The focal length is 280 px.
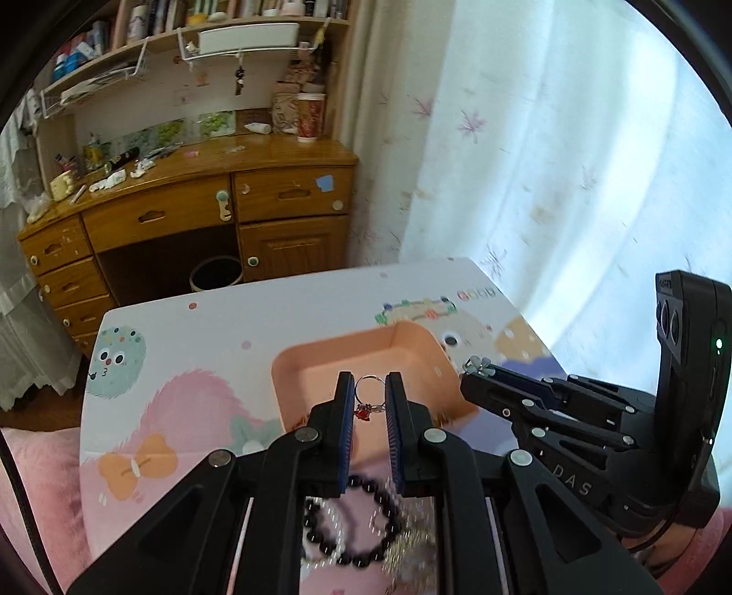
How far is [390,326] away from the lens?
1.013 ft

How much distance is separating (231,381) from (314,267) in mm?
670

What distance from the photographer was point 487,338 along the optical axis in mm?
377

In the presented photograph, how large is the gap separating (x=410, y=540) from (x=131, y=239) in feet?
2.950

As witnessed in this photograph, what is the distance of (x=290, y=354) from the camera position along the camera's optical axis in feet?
0.893

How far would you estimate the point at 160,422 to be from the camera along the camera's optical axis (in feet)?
0.733

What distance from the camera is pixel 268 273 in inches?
33.75

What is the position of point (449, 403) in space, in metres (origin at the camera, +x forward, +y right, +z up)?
(0.282, 0.090, -0.100)

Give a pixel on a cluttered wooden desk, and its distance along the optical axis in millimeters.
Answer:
(192, 201), 597 millimeters

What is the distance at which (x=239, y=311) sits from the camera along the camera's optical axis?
350 mm

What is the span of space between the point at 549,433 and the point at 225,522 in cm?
12.6

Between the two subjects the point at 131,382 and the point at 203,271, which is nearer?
the point at 131,382

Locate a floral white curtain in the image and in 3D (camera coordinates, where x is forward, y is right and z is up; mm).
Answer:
[525,151], at (328, 246, 243)

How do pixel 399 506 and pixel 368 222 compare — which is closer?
pixel 399 506

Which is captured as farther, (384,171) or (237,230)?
(237,230)

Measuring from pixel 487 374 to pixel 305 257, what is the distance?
30.75 inches

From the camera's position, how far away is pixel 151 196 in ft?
1.740

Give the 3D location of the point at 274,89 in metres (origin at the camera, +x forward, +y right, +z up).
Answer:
(0.805, -0.353, 0.862)

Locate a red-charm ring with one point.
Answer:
(368, 397)

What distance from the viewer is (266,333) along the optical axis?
332mm
